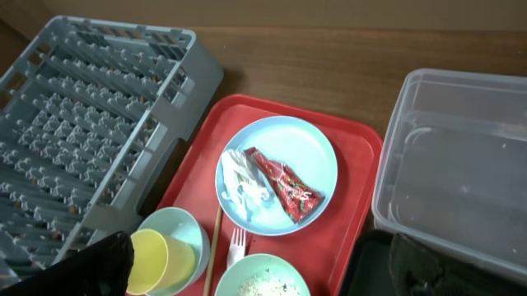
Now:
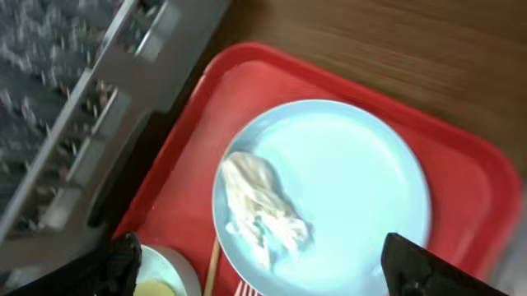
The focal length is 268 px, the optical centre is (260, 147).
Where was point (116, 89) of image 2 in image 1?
[159, 123]
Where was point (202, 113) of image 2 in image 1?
[208, 137]
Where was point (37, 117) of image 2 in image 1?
[104, 153]
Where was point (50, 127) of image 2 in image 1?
[111, 159]
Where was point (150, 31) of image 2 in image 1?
[178, 92]
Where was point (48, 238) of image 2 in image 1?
[114, 211]
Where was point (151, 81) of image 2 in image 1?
[179, 119]
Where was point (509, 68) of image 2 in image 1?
[374, 89]
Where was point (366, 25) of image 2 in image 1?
[299, 79]
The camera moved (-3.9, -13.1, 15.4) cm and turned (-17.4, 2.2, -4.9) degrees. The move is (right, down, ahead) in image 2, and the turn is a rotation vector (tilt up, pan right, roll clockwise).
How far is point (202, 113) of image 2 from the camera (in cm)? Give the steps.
In image 1: (208, 137)
Lens distortion: small
With the camera's turn undone = (208, 137) rotated by (17.4, -2.2, 4.9) degrees = (198, 46)
Disparity in y = 46 - 113 = -67 px
Pixels from centre = 46 - 147 = -101 px
Depth = (focal length × move down - pixels from centre × move ahead) / disparity = (268 × (-13.1) - (-101) × 15.4) / (-67) = (-3510.8 - (-1555.4)) / (-67) = -1955.4 / (-67) = 29.2 cm
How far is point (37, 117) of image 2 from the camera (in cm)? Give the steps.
In image 1: (104, 153)
Lens distortion: small
With the camera's turn undone = (104, 153) rotated by (17.4, -2.2, 4.9) degrees = (85, 54)
Disparity in y = 54 - 117 = -63 px
Pixels from centre = 54 - 147 = -93 px
Depth = (focal length × move down - pixels from centre × move ahead) / disparity = (268 × (-13.1) - (-93) × 15.4) / (-63) = (-3510.8 - (-1432.2)) / (-63) = -2078.6 / (-63) = 33.0 cm
